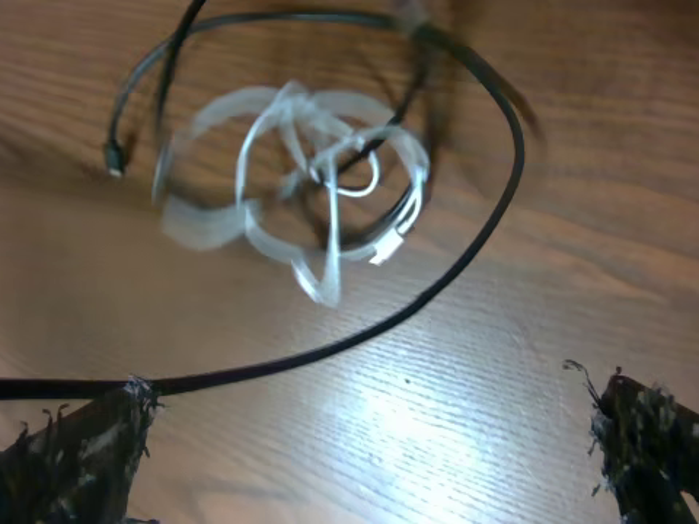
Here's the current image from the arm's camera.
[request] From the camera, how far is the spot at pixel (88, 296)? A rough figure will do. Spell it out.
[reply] thirty-six centimetres
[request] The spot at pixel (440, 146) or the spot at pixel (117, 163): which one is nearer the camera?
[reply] the spot at pixel (440, 146)
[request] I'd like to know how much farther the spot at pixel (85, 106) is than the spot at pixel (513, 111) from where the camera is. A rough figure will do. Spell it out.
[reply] eleven centimetres
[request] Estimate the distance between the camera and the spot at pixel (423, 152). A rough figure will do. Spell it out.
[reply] twenty-five centimetres
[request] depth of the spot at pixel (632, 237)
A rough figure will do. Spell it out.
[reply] twenty-two centimetres
